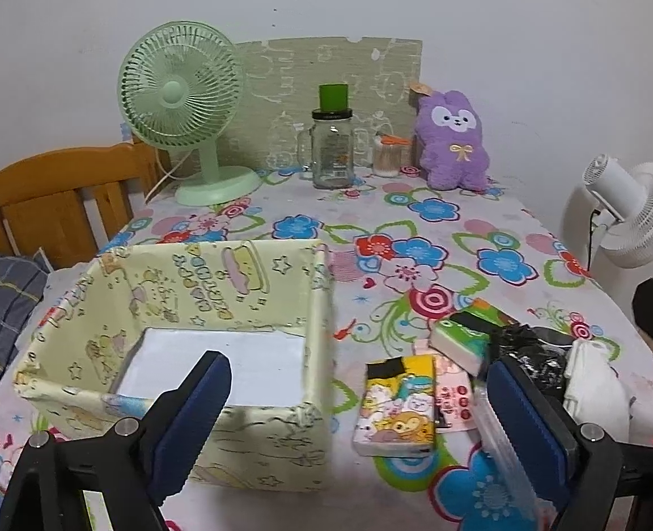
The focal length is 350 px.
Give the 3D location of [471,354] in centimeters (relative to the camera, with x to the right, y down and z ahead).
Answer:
(11.0, 6.9, 24.6)

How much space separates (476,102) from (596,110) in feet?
1.18

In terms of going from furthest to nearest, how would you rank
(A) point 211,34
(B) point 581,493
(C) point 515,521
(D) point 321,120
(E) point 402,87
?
(E) point 402,87 → (D) point 321,120 → (A) point 211,34 → (C) point 515,521 → (B) point 581,493

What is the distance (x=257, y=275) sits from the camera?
27.3cm

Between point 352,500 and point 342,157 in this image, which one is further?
point 342,157

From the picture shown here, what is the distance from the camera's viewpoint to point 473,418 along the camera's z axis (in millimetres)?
218

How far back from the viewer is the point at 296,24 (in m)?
0.58

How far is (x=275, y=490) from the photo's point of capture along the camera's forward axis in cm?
18.4

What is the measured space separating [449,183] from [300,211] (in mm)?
279

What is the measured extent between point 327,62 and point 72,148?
66.7cm

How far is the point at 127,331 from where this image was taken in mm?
277

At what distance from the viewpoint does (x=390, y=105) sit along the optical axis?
26.43 inches

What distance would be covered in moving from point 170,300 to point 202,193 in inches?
14.19

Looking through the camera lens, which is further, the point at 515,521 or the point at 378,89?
the point at 378,89

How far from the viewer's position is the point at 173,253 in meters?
0.27

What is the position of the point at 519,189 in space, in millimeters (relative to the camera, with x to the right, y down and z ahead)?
(476, -189, 756)

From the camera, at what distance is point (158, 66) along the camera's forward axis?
1.377ft

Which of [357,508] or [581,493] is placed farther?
[357,508]

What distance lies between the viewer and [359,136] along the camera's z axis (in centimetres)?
70.8

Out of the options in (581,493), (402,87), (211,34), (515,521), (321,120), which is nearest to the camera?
(581,493)

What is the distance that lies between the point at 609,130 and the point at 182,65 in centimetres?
99.1

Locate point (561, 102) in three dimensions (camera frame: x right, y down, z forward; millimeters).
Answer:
(554, -391, 628)

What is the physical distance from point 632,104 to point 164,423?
1.12 meters
